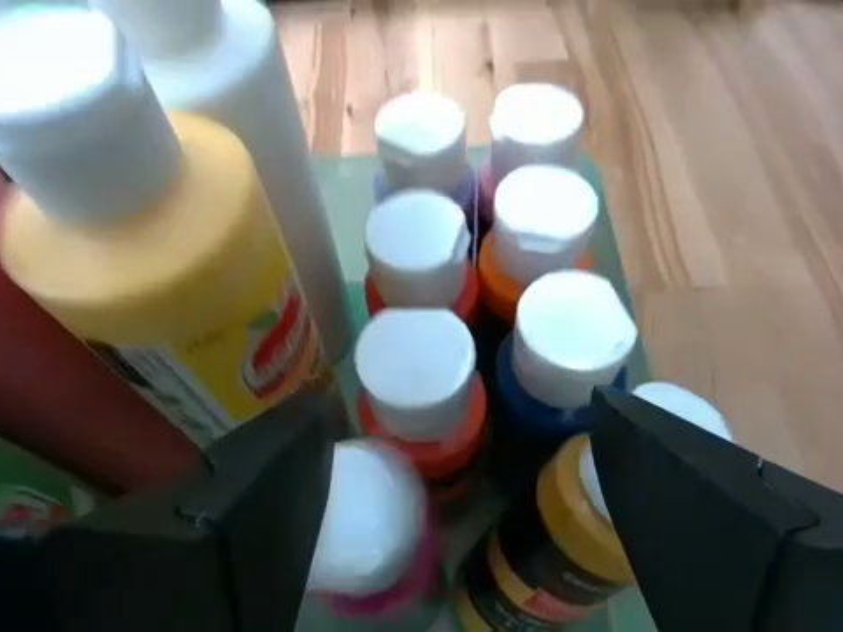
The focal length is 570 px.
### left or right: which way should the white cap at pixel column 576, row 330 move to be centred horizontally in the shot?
left

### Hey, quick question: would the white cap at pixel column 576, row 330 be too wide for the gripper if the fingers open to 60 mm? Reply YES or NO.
NO

